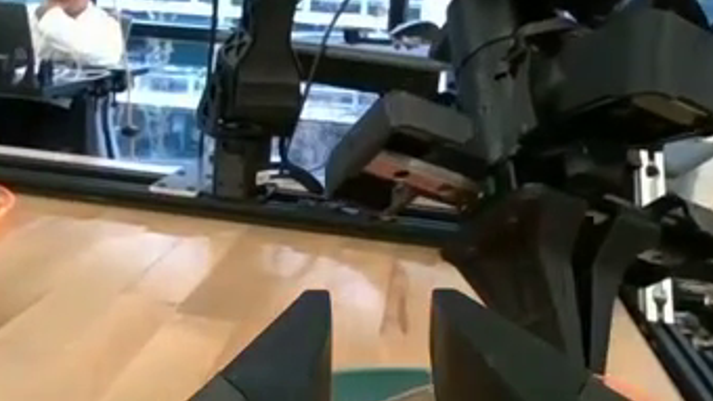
Tell me whether pixel [139, 395] is closer to the camera than the seated person at [68, 13]. Answer in JSON.
=> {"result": true}
Find the distance between pixel [42, 76] and the camera. Use mm. Roughly is fine. Answer in JSON.
=> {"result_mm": 1905}
in the picture how much farther away pixel [680, 32] is than pixel [315, 324]
Use mm. Roughly is fine. Answer in JSON.
=> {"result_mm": 150}
What is the distance between the seated person at [68, 13] and pixel [42, 76], measured point to point, in mm? Roughly is fine. Answer in JSON.
=> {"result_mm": 680}
What's the z-distance of pixel [13, 393] from the camera, in mm? Roughly is fine. Answer in JSON.
=> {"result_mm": 352}
how far pixel [602, 347] from pixel [13, 393]
Use mm. Roughly is fine. Answer in JSON.
=> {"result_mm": 295}
the depth at pixel [602, 347], in mm? Roughly is fine. Answer in JSON.
=> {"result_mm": 249}
I want to know how far pixel [395, 391] is from the camera. Use mm. Roughly is fine. Answer in JSON.
=> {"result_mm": 320}
